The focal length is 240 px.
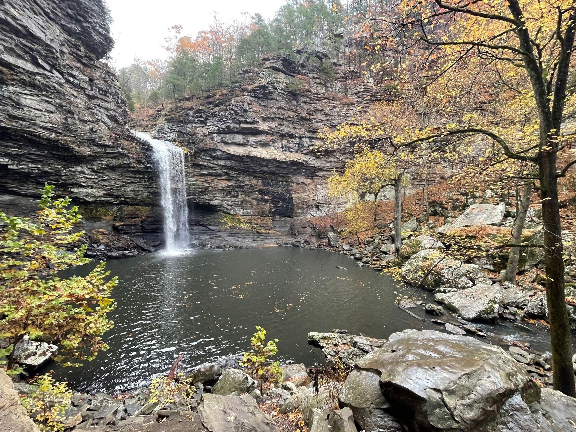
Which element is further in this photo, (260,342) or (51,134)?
(51,134)

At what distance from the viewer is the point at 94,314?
15.0ft

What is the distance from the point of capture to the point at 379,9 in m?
4.44

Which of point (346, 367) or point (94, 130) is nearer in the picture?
point (346, 367)

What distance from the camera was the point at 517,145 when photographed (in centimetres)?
778

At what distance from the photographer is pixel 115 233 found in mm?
24929

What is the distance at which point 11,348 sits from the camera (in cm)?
406

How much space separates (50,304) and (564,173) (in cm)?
835

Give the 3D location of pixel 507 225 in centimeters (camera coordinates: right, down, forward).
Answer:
(1292, 55, 1406)

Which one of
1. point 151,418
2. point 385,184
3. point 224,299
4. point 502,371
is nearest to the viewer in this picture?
point 502,371

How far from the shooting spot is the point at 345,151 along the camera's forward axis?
3361 cm

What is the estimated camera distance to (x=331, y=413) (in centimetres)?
325

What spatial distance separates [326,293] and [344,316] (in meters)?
2.57

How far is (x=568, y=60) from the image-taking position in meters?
3.46

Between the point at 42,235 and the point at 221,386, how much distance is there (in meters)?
4.49

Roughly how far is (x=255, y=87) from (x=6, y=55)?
23478 mm

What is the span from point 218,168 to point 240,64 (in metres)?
20.8

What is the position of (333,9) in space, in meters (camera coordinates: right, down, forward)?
(0.73, -3.30, 3.76)

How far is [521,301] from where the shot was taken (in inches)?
347

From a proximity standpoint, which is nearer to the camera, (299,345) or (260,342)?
(260,342)

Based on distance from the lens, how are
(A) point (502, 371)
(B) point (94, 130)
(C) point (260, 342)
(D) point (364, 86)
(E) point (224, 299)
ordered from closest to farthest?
(A) point (502, 371), (C) point (260, 342), (E) point (224, 299), (B) point (94, 130), (D) point (364, 86)

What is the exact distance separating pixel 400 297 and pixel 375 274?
3960mm

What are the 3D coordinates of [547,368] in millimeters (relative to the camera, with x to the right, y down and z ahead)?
(6113, 3590, 5685)
